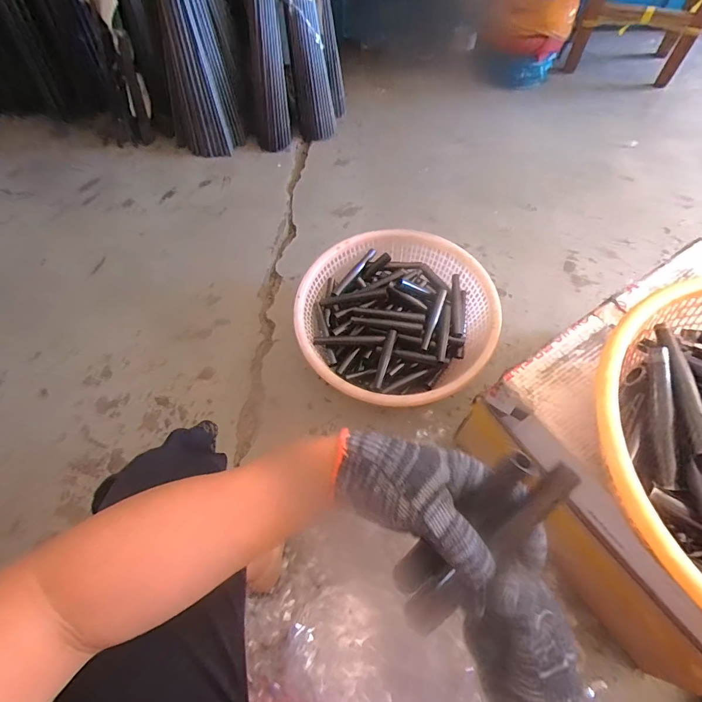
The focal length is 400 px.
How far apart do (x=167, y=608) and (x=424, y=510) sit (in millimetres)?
176

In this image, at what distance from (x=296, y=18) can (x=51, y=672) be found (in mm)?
1339

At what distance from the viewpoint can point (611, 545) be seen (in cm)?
50.5

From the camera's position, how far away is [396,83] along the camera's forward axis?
1.399m

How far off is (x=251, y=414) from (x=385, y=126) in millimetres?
1005

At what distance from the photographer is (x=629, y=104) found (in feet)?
4.174

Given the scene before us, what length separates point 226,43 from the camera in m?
1.073

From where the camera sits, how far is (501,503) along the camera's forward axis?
24.8 centimetres

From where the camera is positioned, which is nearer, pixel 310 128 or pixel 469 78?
pixel 310 128

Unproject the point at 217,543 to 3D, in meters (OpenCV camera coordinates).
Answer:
(-0.084, 0.121, 0.253)

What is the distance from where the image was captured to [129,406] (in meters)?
0.837

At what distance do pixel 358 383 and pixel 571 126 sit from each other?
1121 millimetres

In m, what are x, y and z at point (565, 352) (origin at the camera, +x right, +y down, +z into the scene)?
(0.300, 0.002, 0.562)

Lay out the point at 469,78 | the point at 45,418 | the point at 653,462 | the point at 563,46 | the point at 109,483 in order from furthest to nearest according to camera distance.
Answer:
the point at 469,78 → the point at 563,46 → the point at 45,418 → the point at 653,462 → the point at 109,483

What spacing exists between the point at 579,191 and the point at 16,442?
161.6 cm

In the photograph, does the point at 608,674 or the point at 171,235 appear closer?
the point at 608,674

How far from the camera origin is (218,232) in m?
1.121

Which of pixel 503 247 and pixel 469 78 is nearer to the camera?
pixel 503 247

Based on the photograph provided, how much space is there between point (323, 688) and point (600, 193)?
1262 mm

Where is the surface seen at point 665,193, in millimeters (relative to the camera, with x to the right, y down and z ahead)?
(845, -422, 1075)

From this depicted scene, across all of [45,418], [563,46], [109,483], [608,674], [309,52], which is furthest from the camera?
[563,46]

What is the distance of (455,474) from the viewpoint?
0.876ft

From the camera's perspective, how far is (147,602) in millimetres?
243
